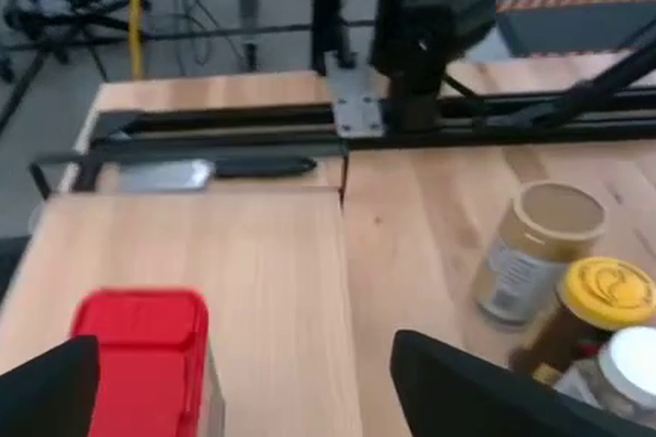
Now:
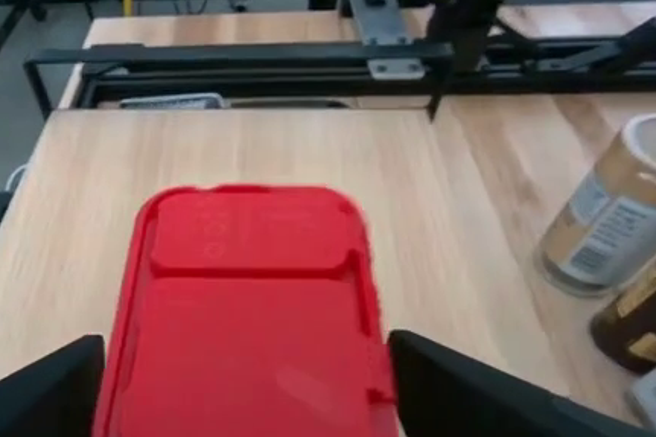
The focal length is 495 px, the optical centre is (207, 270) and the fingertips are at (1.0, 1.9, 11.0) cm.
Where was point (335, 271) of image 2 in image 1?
[181, 345]
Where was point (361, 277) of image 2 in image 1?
[194, 348]
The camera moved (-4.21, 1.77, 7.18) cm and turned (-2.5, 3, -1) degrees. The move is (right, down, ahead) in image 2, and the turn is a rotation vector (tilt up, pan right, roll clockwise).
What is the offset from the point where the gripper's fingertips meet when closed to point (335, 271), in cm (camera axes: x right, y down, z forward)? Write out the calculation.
Match in image 1: (181, 345)
Lens distortion: small
Without the rotation = (181, 345) rotated by (2.5, -3, 1) degrees = (154, 323)
Disparity in x = 154 - 335 = -181 px
Pixels from centre = 154 - 207 = -53 px
Depth = (focal length × move right - pixels from centre × move ahead) / disparity = (495 × (-4.21) - (-53) × 7.18) / (-181) = (-2083.95 - (-380.54)) / (-181) = -1703.41 / (-181) = 9.4 cm
Right of the camera = (x - centre x) × depth / focal length = (335 - 207) × 9.4 / 495 = 2.4 cm
Down from the camera = (y - centre y) × depth / focal length = (271 - 270) × 9.4 / 495 = 0.0 cm
Offset = (right, down, depth) - fingertips = (2.4, 0.0, 9.4) - (1.0, 1.9, 11.0) = (1.4, -1.9, -1.6) cm
Would the fingertips close on that exact spot? no
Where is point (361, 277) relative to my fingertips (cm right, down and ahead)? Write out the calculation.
Match in image 1: (194, 348)
Lens distortion: small
Without the rotation = (194, 348) rotated by (2.5, -3, 1) degrees = (167, 326)
Disparity in x = 167 - 361 = -194 px
Pixels from centre = 167 - 207 = -40 px
Depth = (focal length × move right - pixels from centre × move ahead) / disparity = (495 × (-4.21) - (-40) × 7.18) / (-194) = (-2083.95 - (-287.2)) / (-194) = -1796.75 / (-194) = 9.3 cm
Right of the camera = (x - centre x) × depth / focal length = (361 - 207) × 9.3 / 495 = 2.9 cm
Down from the camera = (y - centre y) × depth / focal length = (277 - 270) × 9.3 / 495 = 0.1 cm
Offset = (right, down, depth) - fingertips = (2.9, 0.1, 9.3) - (1.0, 1.9, 11.0) = (1.9, -1.8, -1.7) cm
Would the fingertips close on that exact spot? no
